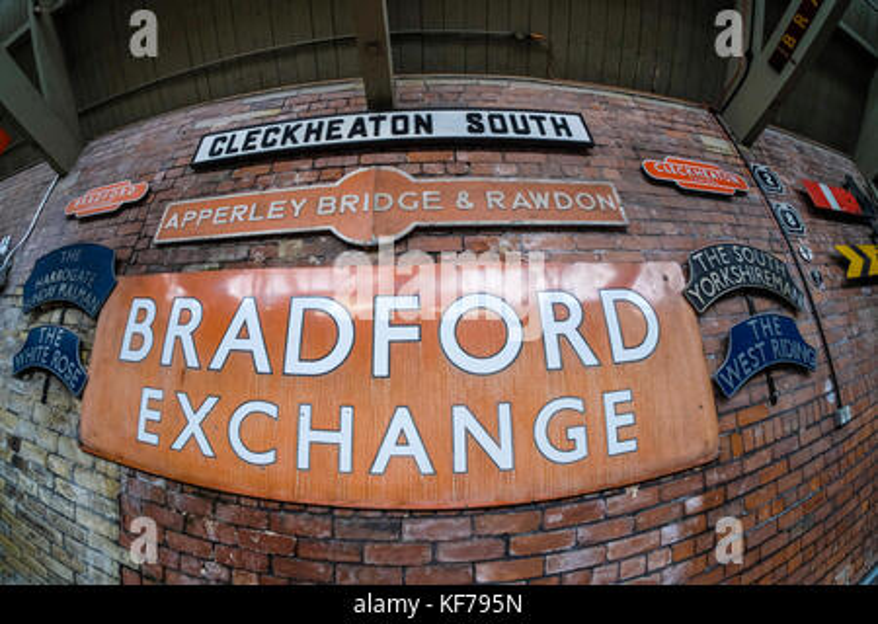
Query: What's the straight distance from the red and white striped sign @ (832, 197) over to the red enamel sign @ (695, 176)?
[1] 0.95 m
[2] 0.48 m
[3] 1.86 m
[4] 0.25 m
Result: [3] 1.86 m
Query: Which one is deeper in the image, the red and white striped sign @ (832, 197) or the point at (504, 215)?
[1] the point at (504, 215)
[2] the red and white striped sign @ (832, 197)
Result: [2] the red and white striped sign @ (832, 197)
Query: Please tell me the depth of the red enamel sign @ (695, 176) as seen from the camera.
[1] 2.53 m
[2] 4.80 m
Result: [1] 2.53 m
